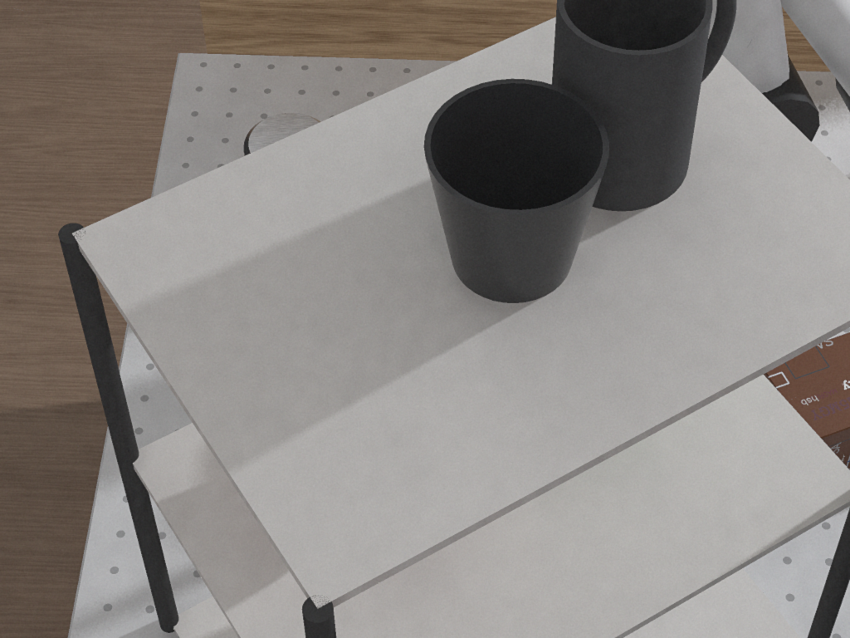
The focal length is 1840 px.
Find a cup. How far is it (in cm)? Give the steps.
Position in the image: (516, 170)
Opposite edges: (469, 289), (538, 81)
Apparent size = √((538 − 469)² + (289 − 81)²) = 219 px
Real size ≈ 10.5 cm
Depth = focal length × real size ÷ apparent size = 1840 × 10.5 ÷ 219 = 88.2 cm
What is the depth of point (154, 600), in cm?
120.7
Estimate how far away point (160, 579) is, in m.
1.18
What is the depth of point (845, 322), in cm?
88.0
